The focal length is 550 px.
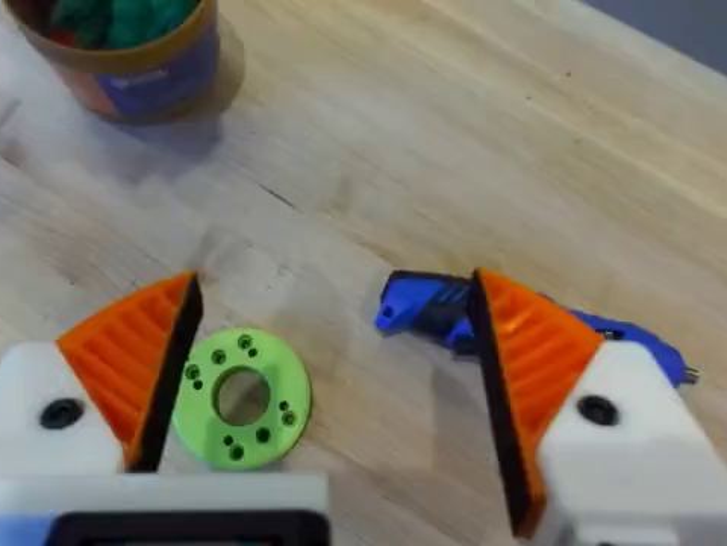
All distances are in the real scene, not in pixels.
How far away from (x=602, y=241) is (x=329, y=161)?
8.49 inches

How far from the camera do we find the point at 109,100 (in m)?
0.37

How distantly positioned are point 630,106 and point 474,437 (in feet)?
1.00

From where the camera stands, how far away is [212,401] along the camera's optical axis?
348 millimetres

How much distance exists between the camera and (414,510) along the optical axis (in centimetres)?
35.6

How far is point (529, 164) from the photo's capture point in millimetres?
448

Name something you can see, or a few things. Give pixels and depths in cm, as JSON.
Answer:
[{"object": "lime disc", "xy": [237, 398], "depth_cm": 36.4}, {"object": "screwdriver", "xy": [439, 308], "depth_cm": 36.3}]

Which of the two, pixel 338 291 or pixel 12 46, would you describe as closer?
pixel 338 291

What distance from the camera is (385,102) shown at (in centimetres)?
45.3

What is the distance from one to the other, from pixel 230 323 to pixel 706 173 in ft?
1.28

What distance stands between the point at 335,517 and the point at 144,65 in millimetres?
311

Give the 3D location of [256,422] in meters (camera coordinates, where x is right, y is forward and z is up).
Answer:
(-0.067, 0.344, -0.093)

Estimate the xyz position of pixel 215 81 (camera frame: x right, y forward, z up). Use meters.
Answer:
(-0.121, 0.443, 0.157)

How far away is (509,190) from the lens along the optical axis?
43.9cm

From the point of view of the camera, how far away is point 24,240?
383mm

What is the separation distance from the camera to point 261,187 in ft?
1.37

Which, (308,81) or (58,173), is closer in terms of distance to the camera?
(58,173)

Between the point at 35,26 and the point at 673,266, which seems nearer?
the point at 35,26
